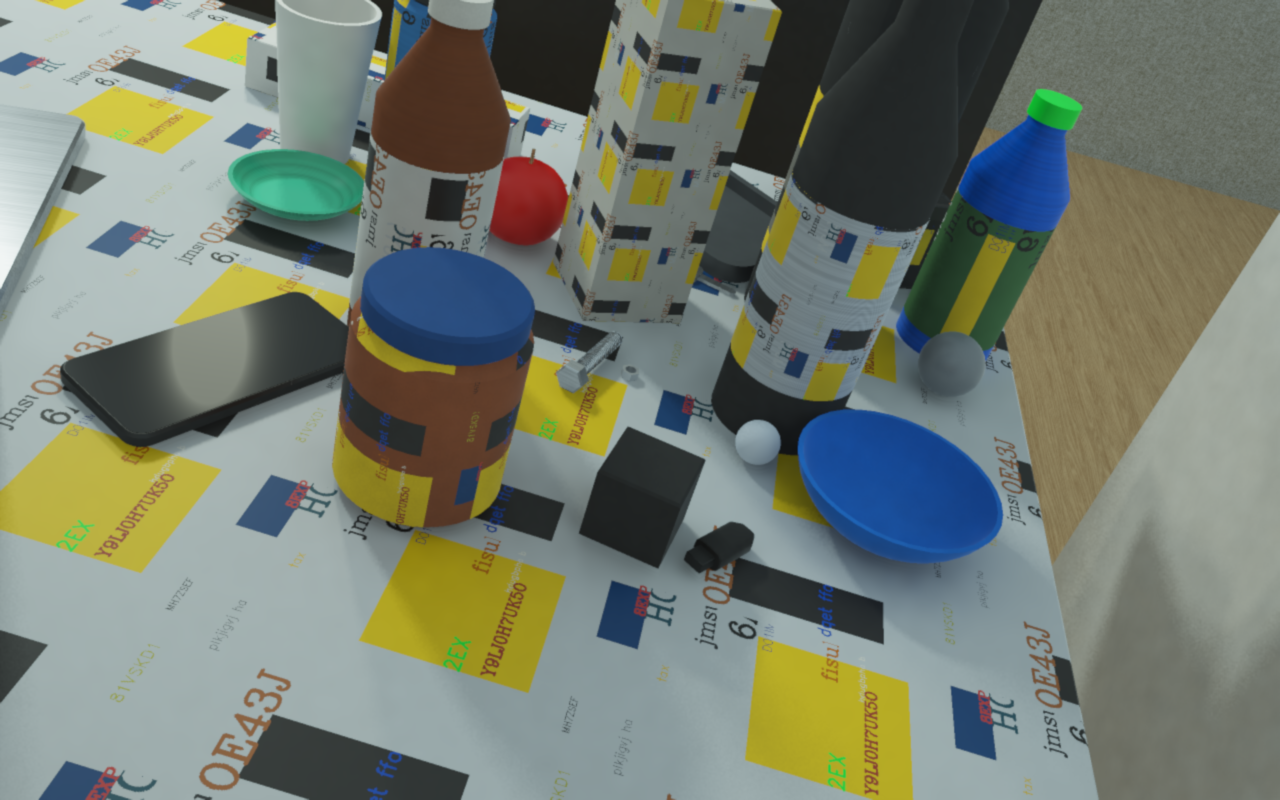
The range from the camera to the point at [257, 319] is 62 cm.
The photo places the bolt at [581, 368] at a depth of 65 cm.
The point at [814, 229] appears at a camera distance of 58 cm.
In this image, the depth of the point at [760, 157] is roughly 123 cm.
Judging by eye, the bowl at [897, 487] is 65 cm from the camera.
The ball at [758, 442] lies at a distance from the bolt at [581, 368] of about 11 cm.
